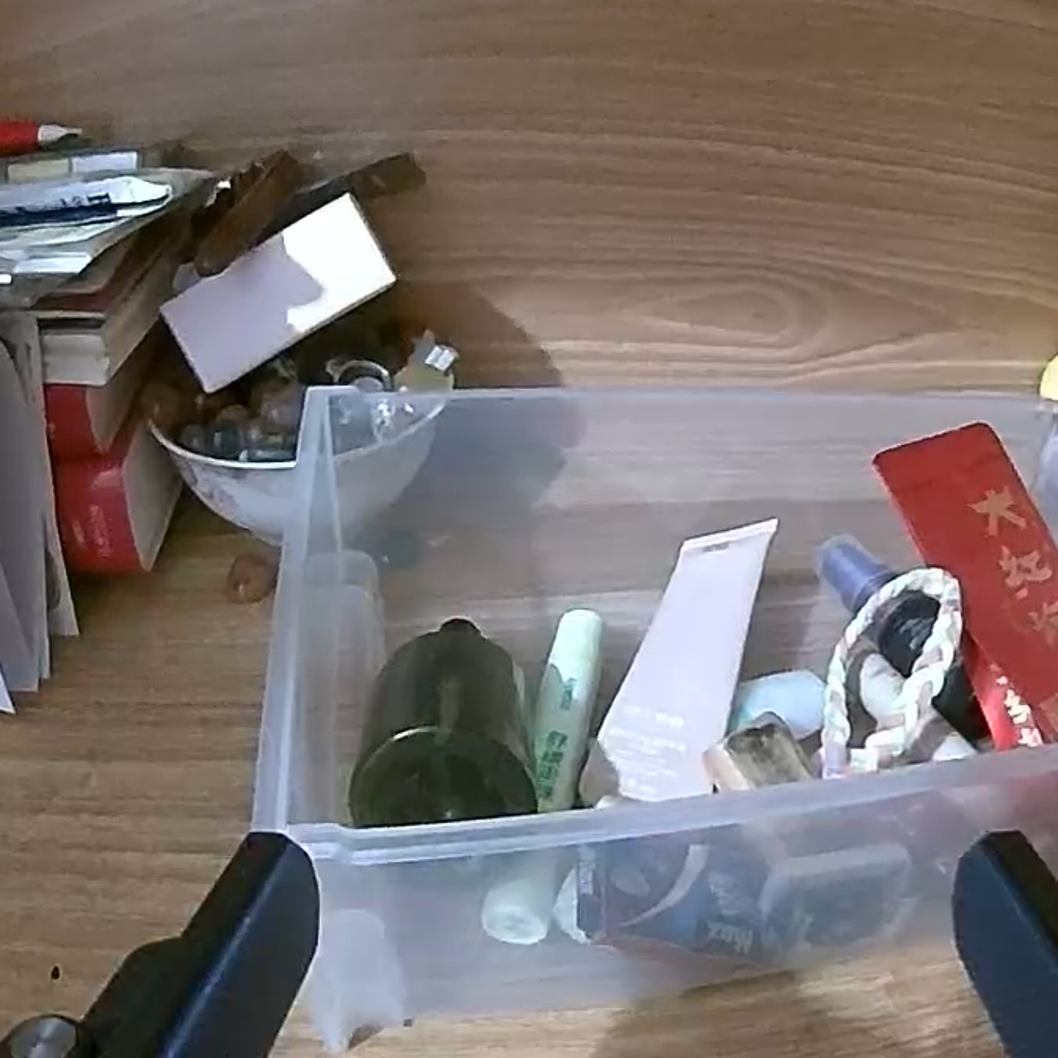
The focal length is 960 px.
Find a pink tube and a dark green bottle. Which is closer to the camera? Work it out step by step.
Pink tube: at (695, 662), depth ≈ 26.4 cm
Dark green bottle: at (444, 732), depth ≈ 20.6 cm
Depths: 20.6 < 26.4
Closer to the camera: dark green bottle
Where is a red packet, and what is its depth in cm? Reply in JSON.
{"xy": [1008, 568], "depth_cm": 26.9}
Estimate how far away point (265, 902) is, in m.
0.096
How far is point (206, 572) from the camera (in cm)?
31.8
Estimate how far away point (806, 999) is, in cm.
21.4
